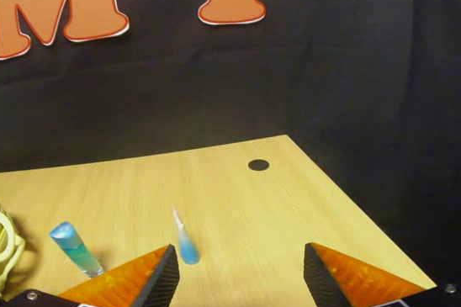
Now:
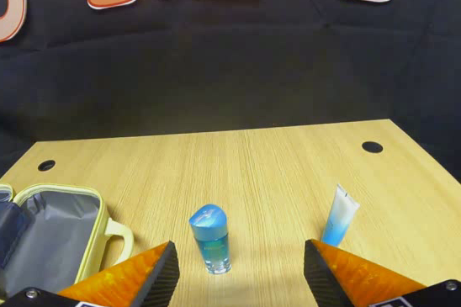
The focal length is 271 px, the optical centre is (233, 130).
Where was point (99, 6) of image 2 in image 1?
[1, 57]
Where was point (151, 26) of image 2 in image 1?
[45, 71]
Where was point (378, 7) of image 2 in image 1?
[250, 28]
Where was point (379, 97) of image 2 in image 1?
[270, 115]
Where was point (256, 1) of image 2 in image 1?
[127, 40]
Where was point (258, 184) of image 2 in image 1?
[140, 207]
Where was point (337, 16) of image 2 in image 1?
[208, 43]
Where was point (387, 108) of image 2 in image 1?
[282, 124]
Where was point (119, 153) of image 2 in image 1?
[35, 184]
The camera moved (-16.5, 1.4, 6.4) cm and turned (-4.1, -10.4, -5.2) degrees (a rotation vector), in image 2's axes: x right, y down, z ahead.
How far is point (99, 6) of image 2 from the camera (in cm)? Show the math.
Match in image 1: (1, 57)
Lens distortion: too large to triangulate
Depth by eye ≈ 47.8 cm
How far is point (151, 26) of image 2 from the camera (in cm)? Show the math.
Match in image 1: (45, 71)
Lens distortion: too large to triangulate
Depth by eye ≈ 52.8 cm
